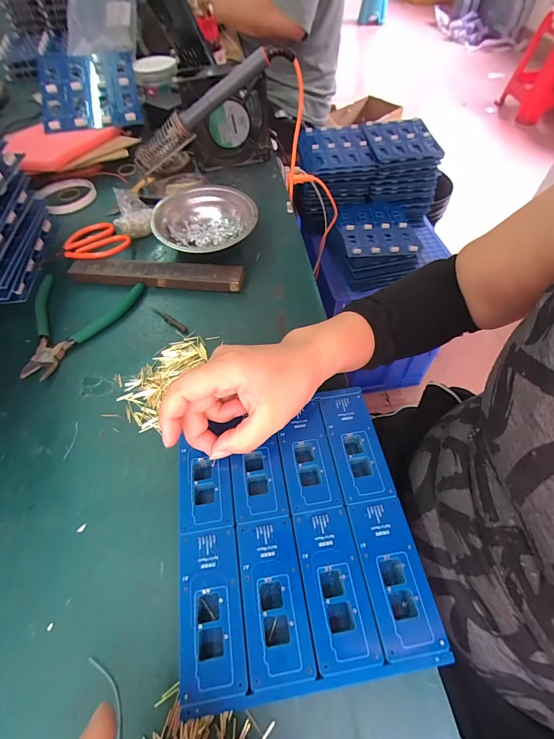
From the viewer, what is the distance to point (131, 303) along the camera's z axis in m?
0.391

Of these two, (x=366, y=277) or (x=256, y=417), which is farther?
(x=366, y=277)

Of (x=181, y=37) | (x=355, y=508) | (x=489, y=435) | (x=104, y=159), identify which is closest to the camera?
(x=489, y=435)

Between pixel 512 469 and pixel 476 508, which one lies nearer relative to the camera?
pixel 512 469

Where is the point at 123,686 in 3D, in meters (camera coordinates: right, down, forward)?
(-0.094, 0.194, 0.207)

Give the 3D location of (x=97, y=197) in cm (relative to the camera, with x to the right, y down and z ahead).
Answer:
(-28.1, -27.0, 53.2)

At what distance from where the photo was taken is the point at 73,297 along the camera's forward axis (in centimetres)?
39.9

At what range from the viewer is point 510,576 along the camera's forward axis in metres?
0.238

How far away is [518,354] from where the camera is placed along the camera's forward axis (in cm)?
20.1

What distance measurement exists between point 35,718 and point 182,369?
0.253 m

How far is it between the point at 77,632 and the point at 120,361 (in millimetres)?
222

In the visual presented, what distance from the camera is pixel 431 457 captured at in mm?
336

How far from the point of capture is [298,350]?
0.260 m

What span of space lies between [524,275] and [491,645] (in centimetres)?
28.7

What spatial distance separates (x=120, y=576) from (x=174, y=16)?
824 millimetres

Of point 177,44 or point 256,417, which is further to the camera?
point 177,44

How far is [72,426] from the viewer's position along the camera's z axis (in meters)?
0.307

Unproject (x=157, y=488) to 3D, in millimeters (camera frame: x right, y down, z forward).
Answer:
(-97, 96, 275)

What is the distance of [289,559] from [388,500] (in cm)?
8.3

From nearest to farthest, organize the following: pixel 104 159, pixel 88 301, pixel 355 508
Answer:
pixel 355 508 < pixel 88 301 < pixel 104 159

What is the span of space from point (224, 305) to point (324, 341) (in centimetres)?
15.4

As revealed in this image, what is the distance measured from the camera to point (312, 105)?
1137mm

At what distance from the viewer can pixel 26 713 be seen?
0.662 feet
